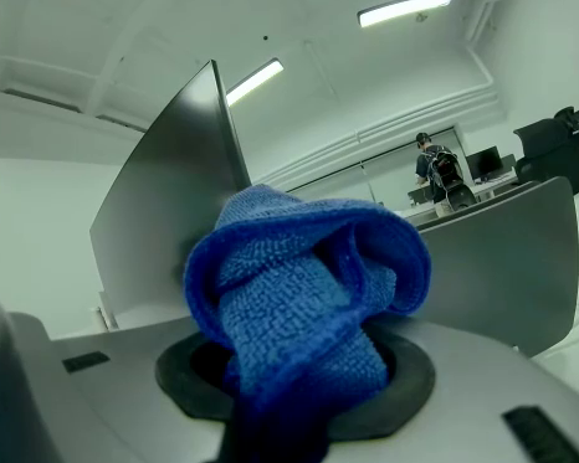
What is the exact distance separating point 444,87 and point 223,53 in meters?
3.208

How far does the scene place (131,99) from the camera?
1903mm

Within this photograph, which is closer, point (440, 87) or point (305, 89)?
point (440, 87)

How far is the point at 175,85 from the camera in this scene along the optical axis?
1.981 meters

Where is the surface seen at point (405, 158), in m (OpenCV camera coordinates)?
(1.962, -1.200, 2.701)

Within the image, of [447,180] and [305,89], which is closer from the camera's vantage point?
[447,180]

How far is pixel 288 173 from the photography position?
324.0cm

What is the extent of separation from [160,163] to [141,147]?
61 millimetres

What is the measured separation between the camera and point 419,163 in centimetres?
190.4

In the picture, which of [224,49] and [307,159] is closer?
[224,49]

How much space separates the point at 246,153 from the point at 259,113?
3.006 ft

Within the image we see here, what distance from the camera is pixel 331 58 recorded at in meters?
2.094

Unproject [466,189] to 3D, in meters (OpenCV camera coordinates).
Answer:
(1.992, -0.424, 1.599)

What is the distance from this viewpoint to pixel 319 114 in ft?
9.362

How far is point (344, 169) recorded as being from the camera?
126.83 inches

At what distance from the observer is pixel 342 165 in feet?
10.221

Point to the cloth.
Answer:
[301,281]

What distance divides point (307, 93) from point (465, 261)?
3.586 meters
